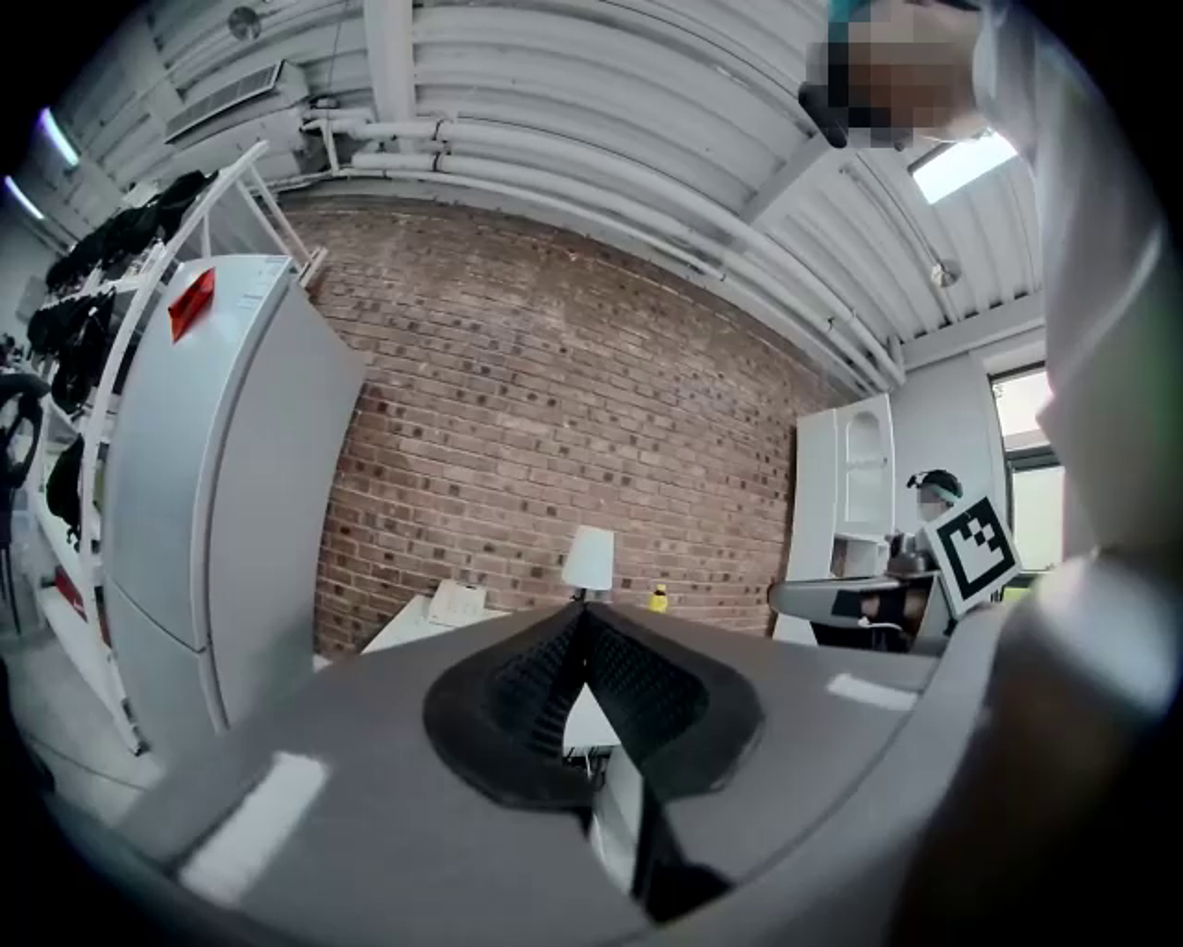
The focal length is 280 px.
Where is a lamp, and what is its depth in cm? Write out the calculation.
Position in the image: (588, 553)
Endpoints: (565, 557), (613, 560)
Size in pixels = sqrt((613 - 565)^2 + (560 - 557)^2) = 48 px
True size ≈ 14.6 cm
Distance from the camera = focal length * true size / size in pixels = 280 * 14.6 / 48 = 85.2 cm
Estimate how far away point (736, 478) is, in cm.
136.1
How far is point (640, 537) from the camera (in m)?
1.154
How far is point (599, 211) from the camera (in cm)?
107.1
